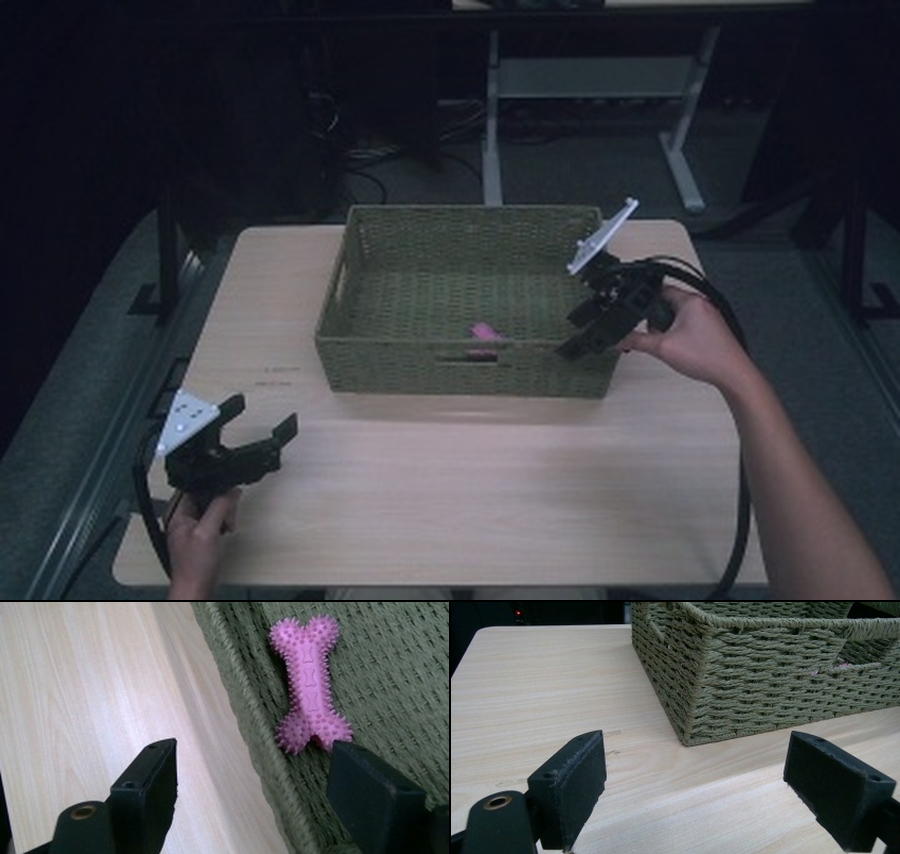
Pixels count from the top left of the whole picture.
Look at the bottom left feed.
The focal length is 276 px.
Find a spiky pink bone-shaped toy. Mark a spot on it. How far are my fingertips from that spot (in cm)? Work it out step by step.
Where the fingertips would meet: at (247, 753), depth ≈ 11.2 cm
Spiky pink bone-shaped toy: at (309, 681), depth ≈ 21.8 cm
Forward = object depth - fingertip depth = 21.8 - 11.2 = 10.6 cm
Right of the fingertips ≈ 5.7 cm
Down from the fingertips ≈ -5.1 cm
Distance = √(forward² + right² + down²) = √(10.6² + 5.7² + (-5.1)²) = 13.1 cm
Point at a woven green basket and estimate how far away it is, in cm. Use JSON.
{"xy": [412, 662], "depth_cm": 24.0}
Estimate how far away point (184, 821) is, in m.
0.242
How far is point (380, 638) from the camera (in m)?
0.249
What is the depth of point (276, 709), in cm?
24.7
